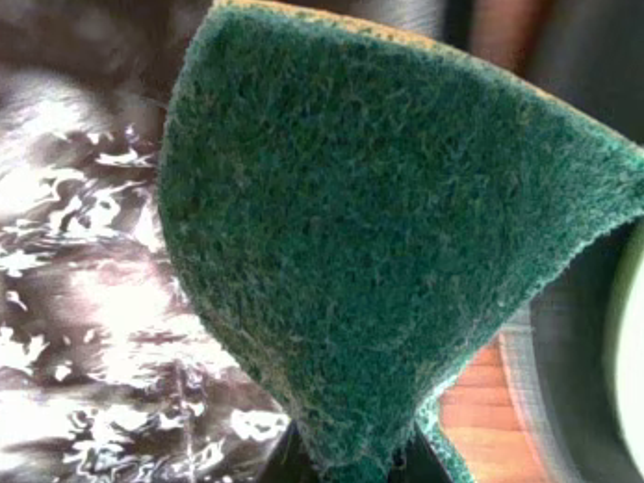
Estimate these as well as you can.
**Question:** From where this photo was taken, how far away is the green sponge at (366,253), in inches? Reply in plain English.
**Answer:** The depth of the green sponge at (366,253) is 3.4 inches.

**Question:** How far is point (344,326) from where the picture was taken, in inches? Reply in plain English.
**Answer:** In this image, the depth of point (344,326) is roughly 3.4 inches.

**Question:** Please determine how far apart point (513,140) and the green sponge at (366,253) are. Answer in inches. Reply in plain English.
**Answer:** The actual distance between point (513,140) and the green sponge at (366,253) is close to 1.0 inches.

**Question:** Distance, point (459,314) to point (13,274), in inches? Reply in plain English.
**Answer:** The segment joining point (459,314) and point (13,274) has a length of 5.4 inches.

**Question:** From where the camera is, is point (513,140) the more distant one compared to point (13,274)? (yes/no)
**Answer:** No.

